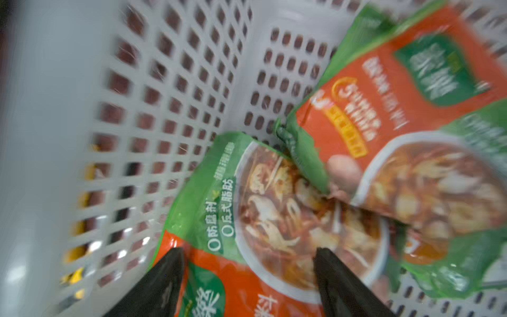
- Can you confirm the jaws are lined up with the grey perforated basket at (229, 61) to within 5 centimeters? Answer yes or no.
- no
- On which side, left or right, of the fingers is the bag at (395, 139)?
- right
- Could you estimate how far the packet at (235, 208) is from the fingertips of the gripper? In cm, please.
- about 2.6 centimeters
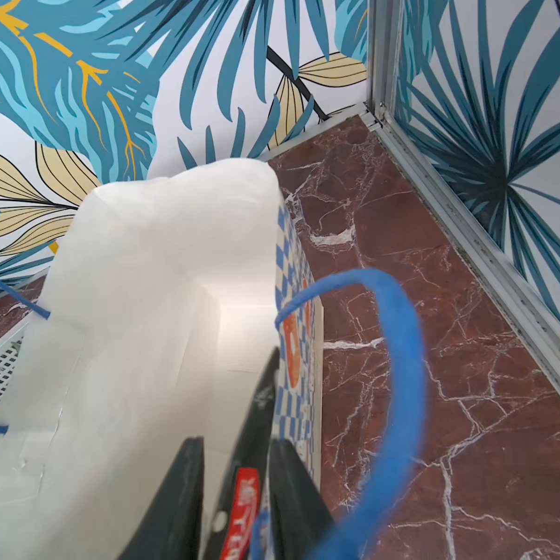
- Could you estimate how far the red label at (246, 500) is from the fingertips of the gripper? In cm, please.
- about 2.0 centimeters
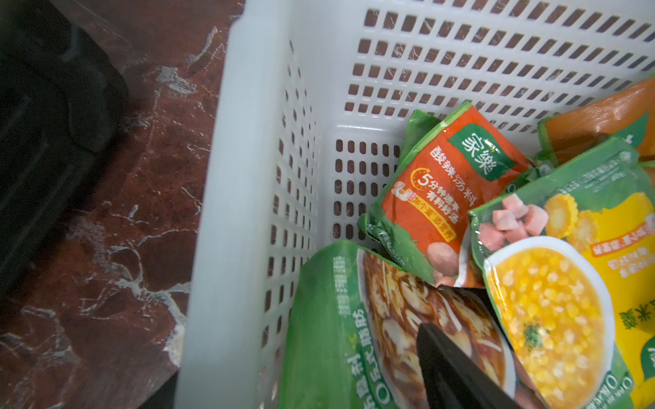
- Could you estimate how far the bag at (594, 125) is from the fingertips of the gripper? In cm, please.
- about 21.3 centimeters
